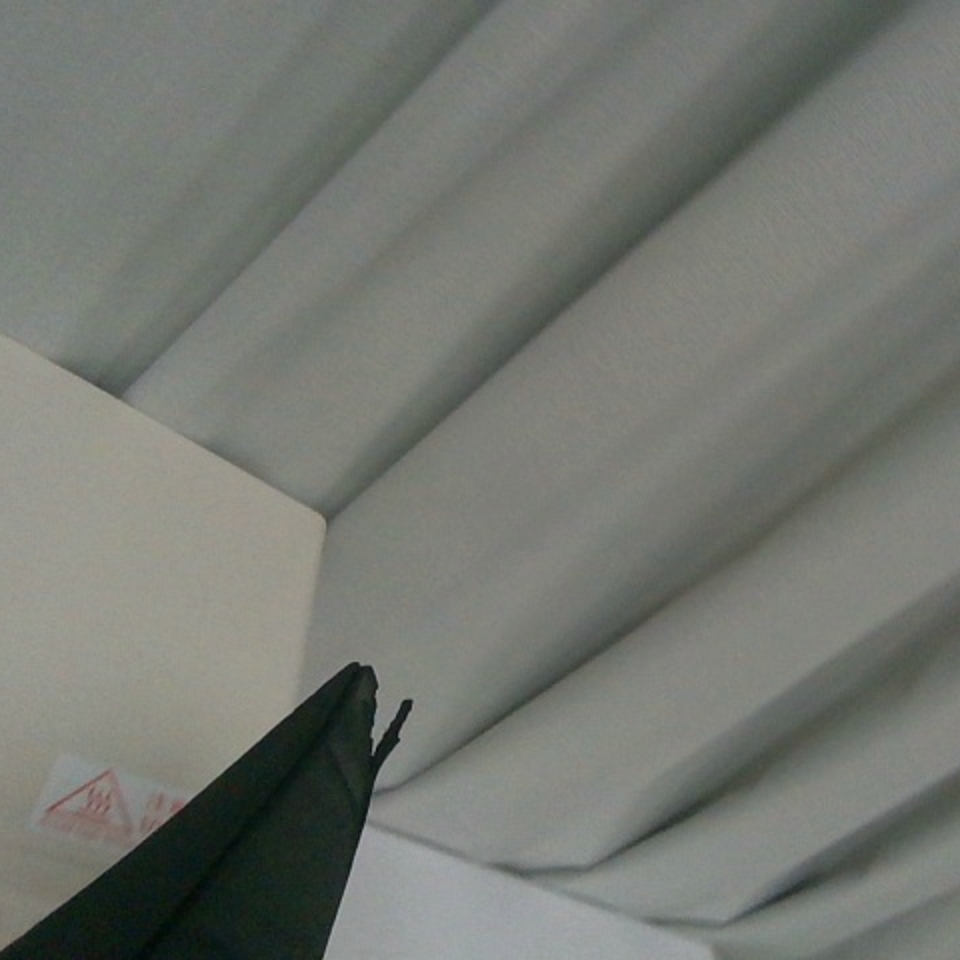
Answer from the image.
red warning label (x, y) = column 109, row 803
